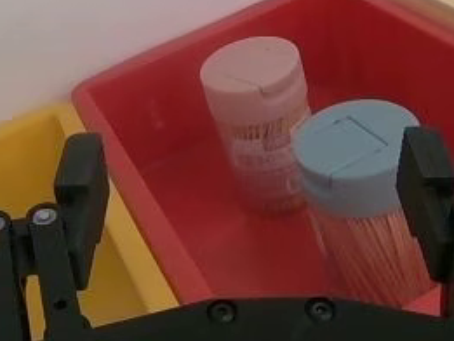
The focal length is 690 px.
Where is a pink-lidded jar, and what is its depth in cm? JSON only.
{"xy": [256, 87], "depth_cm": 33.2}
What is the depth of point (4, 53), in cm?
37.1
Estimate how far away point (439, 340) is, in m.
0.112
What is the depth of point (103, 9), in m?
0.387
